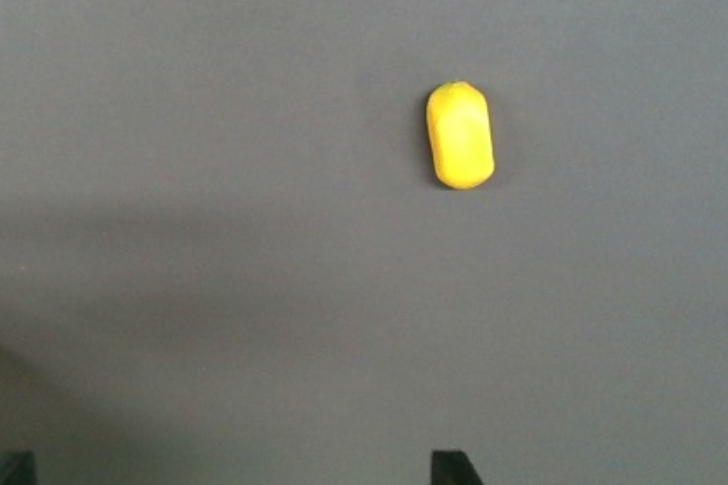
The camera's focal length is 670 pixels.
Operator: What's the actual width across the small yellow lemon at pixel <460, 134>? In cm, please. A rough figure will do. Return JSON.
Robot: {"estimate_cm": 5}
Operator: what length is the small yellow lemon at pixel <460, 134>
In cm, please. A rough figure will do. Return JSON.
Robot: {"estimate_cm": 8}
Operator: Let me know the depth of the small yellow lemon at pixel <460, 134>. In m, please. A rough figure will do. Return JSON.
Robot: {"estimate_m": 0.49}
